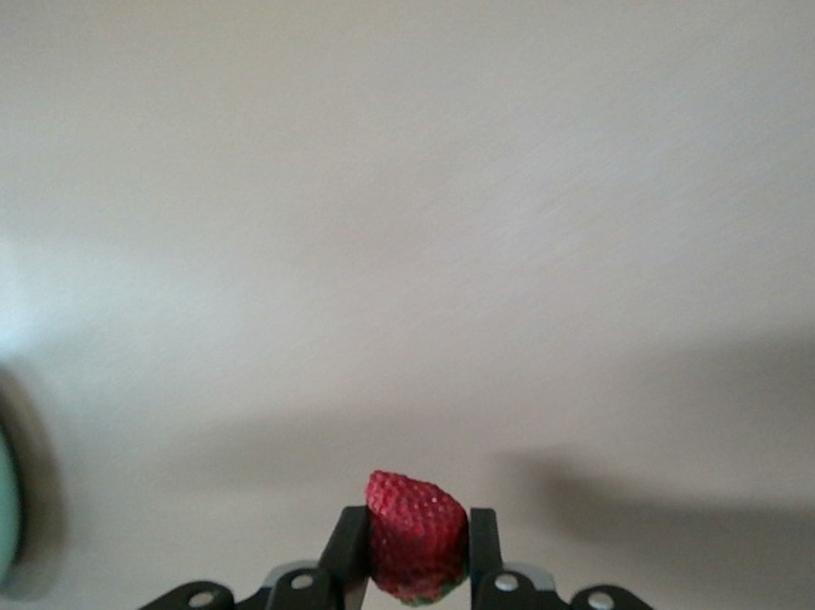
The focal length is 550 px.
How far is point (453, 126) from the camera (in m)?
0.213
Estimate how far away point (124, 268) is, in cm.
32.1
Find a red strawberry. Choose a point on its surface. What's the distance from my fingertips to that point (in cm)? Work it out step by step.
Where the fingertips would meet: pixel (421, 541), depth ≈ 16.4 cm
Red strawberry: pixel (418, 524), depth ≈ 15.0 cm
Ahead = object depth − fingertip depth = 15.0 − 16.4 = -1.4 cm
Right of the fingertips ≈ 0.0 cm
Down from the fingertips ≈ -1.0 cm
Total distance = √(ahead² + right² + down²) = √((-1.4)² + 0.0² + (-1.0)²) = 1.7 cm
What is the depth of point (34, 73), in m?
0.337
